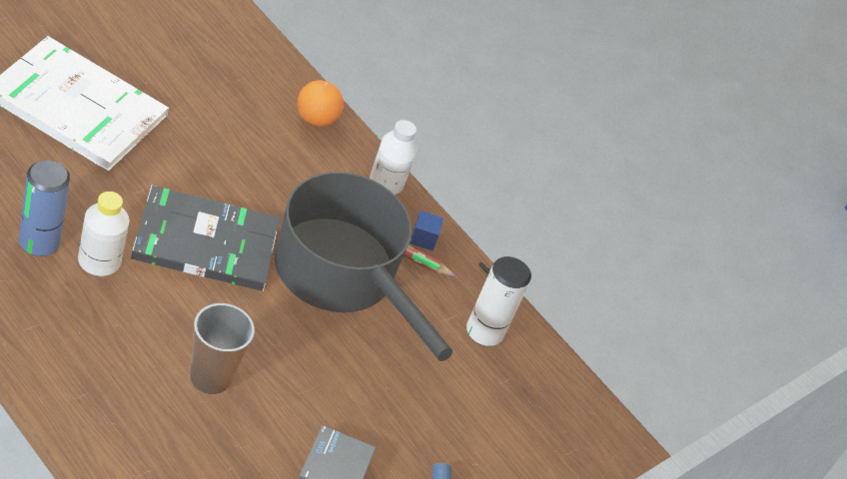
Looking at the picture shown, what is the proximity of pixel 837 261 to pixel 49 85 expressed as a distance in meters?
2.099

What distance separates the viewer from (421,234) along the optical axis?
2424 mm

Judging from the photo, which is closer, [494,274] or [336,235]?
[494,274]

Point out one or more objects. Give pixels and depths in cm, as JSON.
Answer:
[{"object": "can", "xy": [498, 300], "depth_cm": 228.1}, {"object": "marker", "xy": [426, 261], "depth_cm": 240.7}]

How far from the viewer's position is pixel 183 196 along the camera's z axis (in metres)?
2.371

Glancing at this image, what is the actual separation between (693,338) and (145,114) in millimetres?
1593

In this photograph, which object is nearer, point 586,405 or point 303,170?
point 586,405

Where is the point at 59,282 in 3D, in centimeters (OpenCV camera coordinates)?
(-46.7, 5.6, 224.3)

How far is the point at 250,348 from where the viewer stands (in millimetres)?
2252

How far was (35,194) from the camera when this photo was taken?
2.173 meters

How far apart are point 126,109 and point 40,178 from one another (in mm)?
302

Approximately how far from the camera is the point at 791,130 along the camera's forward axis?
4.193 metres

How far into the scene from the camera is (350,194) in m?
2.393

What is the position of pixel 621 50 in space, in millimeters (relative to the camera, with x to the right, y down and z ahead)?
(479, -457, 4227)

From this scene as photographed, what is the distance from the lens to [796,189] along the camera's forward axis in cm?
405.8

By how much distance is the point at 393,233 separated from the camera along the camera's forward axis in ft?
7.833

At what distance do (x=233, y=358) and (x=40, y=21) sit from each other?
2.304 ft

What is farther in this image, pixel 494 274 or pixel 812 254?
pixel 812 254
